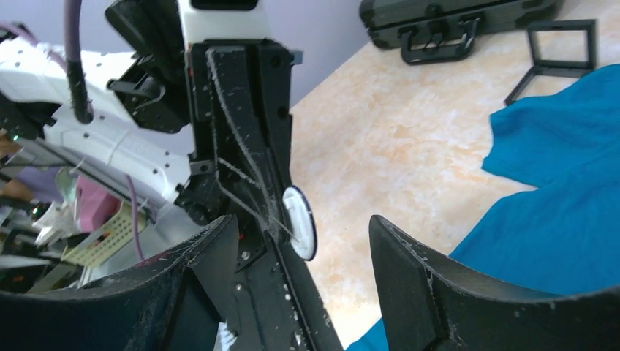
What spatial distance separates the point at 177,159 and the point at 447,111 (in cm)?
42.8

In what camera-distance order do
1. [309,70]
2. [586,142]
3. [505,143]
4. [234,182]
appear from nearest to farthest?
[234,182] → [586,142] → [505,143] → [309,70]

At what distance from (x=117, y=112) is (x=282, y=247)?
304 mm

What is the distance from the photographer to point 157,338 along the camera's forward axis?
0.227 ft

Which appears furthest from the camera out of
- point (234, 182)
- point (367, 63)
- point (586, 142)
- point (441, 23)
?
point (367, 63)

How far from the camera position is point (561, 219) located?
311 millimetres

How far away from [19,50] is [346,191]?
1.467ft

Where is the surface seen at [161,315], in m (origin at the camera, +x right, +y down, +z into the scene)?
(-0.034, 0.031, 0.071)

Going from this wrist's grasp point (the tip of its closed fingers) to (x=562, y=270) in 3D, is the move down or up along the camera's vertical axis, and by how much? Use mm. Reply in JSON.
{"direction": "down", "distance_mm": 66}

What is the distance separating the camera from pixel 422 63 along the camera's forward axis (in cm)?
58.8

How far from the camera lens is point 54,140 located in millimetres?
433

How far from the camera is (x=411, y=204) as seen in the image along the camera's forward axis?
425 mm

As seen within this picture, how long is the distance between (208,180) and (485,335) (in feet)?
1.664

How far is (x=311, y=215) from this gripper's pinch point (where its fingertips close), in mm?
20

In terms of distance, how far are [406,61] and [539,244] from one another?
1.364 ft

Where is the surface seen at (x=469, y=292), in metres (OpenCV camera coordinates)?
(0.032, 0.023, 0.064)

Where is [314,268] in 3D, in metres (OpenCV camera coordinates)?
(0.005, 0.130, 0.455)

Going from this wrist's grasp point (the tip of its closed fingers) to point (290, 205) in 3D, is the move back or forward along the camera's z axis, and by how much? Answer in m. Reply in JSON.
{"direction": "forward", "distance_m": 0.030}

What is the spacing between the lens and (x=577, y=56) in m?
0.412

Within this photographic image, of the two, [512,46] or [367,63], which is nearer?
[512,46]

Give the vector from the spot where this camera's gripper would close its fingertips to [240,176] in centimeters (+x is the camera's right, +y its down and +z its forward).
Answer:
(-4.8, -2.1, 8.4)

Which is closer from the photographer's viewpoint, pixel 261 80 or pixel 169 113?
pixel 261 80

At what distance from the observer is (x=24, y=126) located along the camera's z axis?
0.404m

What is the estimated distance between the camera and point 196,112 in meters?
0.210

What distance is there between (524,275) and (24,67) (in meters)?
0.557

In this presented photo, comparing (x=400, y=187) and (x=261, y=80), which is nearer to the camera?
(x=261, y=80)

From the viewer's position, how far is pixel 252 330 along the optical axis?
0.442m
